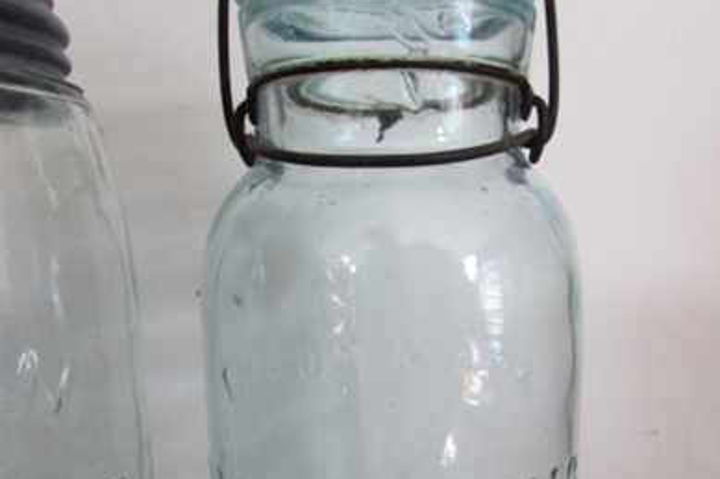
Depth reading at the metal clip on lid @ <395, 159>? [mm] -> Close to 284 mm.
If I'm looking through this camera, how far away is the spot at pixel <76, 204>? [mm] -> The depth is 313 mm.
Estimate the camera's range to the spot at pixel <204, 158>. [mm] -> Estimated at 362 mm.
Is the spot at pixel <513, 202> out past 550 mm from the camera? -> no
What's the distance to the spot at pixel <341, 204> from the camera position? [mm] -> About 335 mm.
